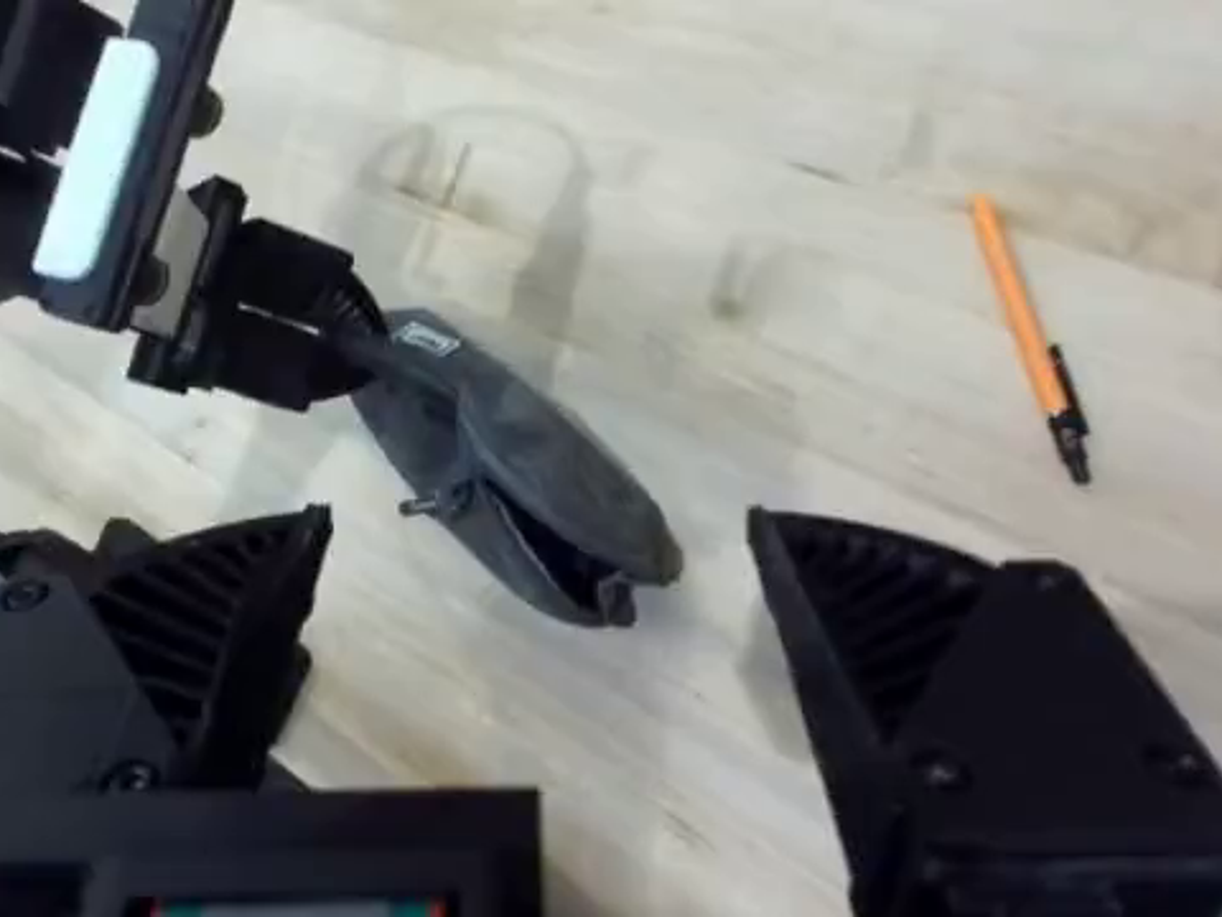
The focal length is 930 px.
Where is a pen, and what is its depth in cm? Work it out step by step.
Position in the image: (1045, 360)
Edges: (976, 194), (1090, 478)
Span in the image = √((1090 - 976)² + (478 - 194)²) = 306 px
Real span ≈ 14.3 cm
Depth = focal length × real span / span in the image = 930 × 14.3 / 306 = 43.5 cm
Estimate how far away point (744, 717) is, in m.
0.470
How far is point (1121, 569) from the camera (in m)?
0.407
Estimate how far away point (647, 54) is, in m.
0.541
